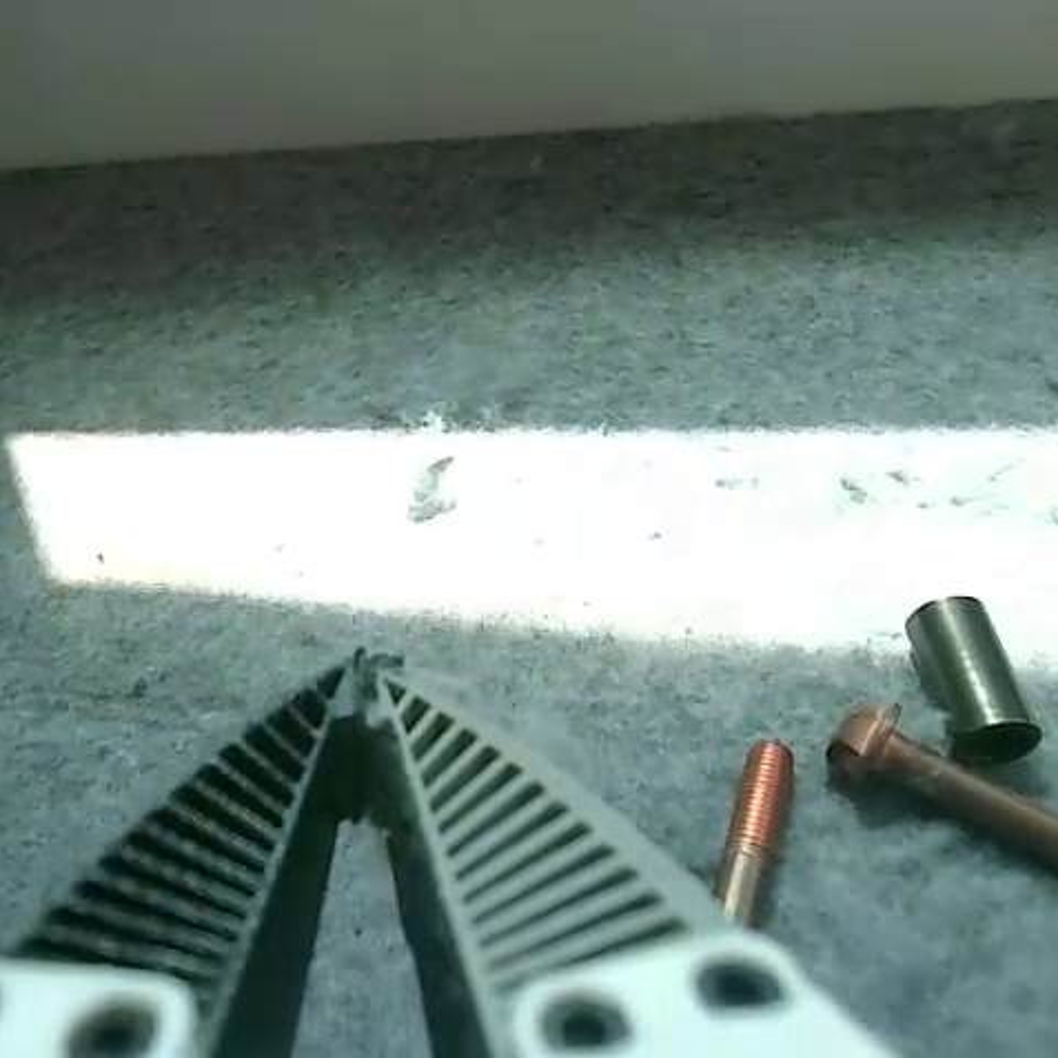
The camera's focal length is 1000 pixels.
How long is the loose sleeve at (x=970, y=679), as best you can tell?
3.8 centimetres
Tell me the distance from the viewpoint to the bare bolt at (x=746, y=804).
21.3 centimetres
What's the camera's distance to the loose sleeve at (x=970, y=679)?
21.7 centimetres
